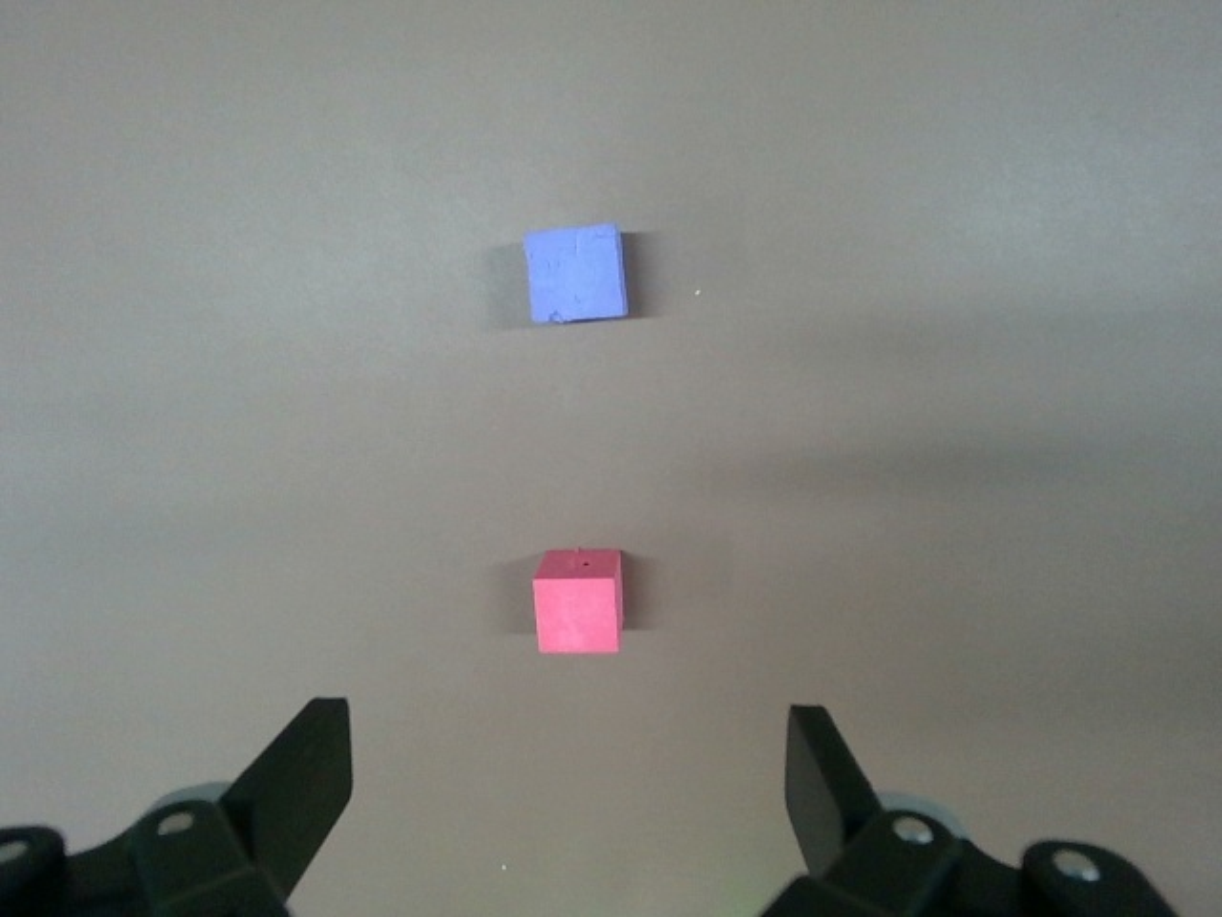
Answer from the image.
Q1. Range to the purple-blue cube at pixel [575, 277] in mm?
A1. 486 mm.

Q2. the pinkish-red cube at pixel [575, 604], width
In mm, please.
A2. 66 mm.

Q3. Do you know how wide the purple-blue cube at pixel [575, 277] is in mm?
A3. 64 mm.

